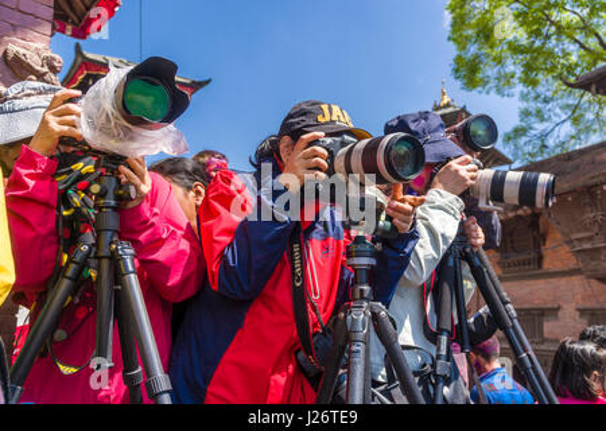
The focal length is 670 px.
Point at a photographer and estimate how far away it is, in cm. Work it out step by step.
Location: (45, 248)
Endpoints: (77, 92), (104, 402)
Apparent span = sqrt((104 - 77)**2 + (402 - 92)**2) = 311 px
Actual span ~ 77.9 cm
Distance from the camera = focal length * actual span / apparent span = 670 * 77.9 / 311 = 167.8 cm
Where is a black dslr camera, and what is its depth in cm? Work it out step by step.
Location: (375, 158)
Endpoints: (310, 144), (424, 160)
Apparent span = sqrt((424 - 310)**2 + (160 - 144)**2) = 115 px
Actual span ~ 29.2 cm
Distance from the camera = focal length * actual span / apparent span = 670 * 29.2 / 115 = 170.1 cm
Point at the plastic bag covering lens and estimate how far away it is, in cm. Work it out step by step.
Location: (120, 129)
Endpoints: (84, 97), (177, 155)
Apparent span = sqrt((177 - 84)**2 + (155 - 97)**2) = 110 px
Actual span ~ 25.3 cm
Distance from the camera = focal length * actual span / apparent span = 670 * 25.3 / 110 = 154.1 cm
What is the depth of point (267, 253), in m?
1.694
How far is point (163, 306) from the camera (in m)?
1.851
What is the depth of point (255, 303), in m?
1.784
